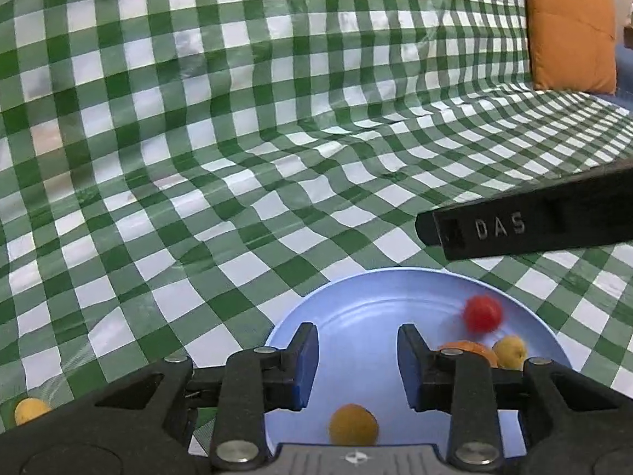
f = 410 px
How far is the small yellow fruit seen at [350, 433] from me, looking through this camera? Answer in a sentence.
The small yellow fruit seen at [350, 433] sits about 19 centimeters away.
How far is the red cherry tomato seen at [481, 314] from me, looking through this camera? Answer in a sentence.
The red cherry tomato seen at [481, 314] sits about 27 centimeters away.
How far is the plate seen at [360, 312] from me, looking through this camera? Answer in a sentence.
The plate seen at [360, 312] sits about 29 centimeters away.
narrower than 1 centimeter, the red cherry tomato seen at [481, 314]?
No
